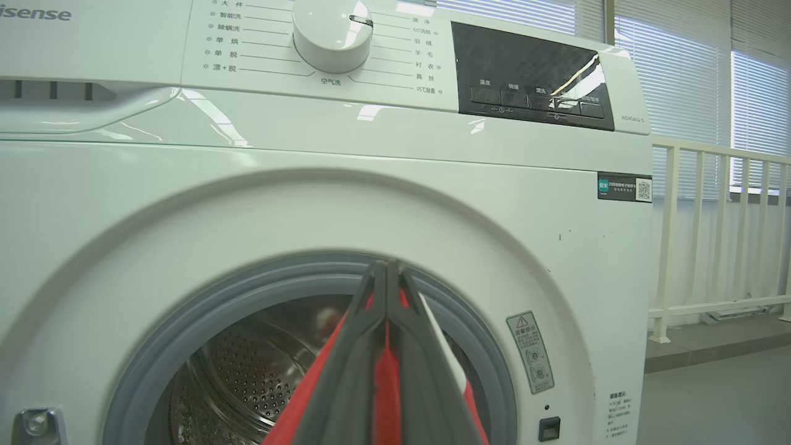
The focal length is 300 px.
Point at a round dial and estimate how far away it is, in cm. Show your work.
Pixel: (332, 34)
Edge pixels: (293, 36), (372, 36)
Size in the image = 372 - 293 = 79 px
Physical size: about 5.2 cm
Distance from the camera = focal length * physical size / size in the image = 300 * 5.2 / 79 = 19.7 cm
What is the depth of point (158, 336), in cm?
17.5
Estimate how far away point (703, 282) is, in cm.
114.5
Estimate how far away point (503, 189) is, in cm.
22.5
